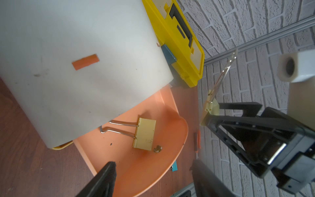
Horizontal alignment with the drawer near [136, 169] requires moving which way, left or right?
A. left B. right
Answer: A
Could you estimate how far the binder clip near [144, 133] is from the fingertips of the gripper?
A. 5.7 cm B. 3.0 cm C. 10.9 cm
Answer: C
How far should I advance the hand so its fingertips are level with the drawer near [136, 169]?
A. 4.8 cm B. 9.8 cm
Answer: A
